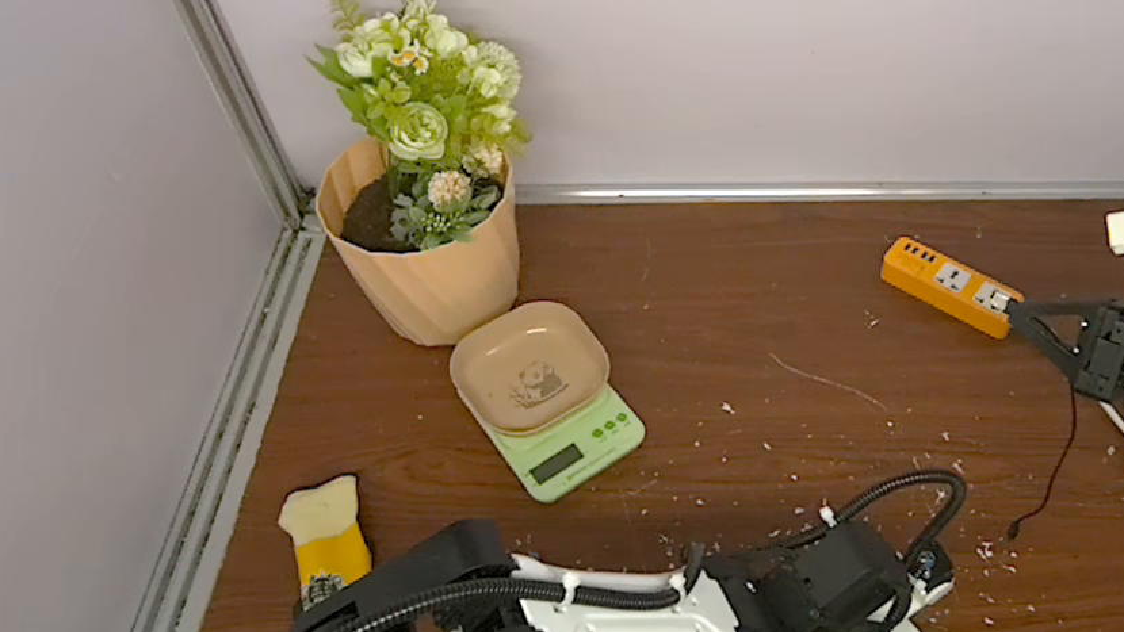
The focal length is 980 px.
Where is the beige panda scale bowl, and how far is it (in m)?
(530, 364), 1.029 m
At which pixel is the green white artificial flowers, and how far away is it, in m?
(442, 104), 0.940 m
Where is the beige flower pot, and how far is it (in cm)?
(467, 290), 99.2 cm
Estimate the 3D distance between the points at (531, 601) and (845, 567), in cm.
26.2
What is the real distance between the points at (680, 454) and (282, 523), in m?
0.389
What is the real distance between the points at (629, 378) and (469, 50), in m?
0.382
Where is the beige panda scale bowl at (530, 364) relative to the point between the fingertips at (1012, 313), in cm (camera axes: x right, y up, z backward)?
-43.1, -6.1, -23.6
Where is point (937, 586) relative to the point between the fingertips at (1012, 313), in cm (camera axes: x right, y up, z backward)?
-6.5, -21.5, 2.0
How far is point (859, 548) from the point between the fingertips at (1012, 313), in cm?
24.3
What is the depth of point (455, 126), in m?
0.943
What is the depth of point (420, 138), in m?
0.917
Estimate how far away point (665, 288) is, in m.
1.151
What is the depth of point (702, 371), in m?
1.076
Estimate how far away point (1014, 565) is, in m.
0.926
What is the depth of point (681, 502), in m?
0.968
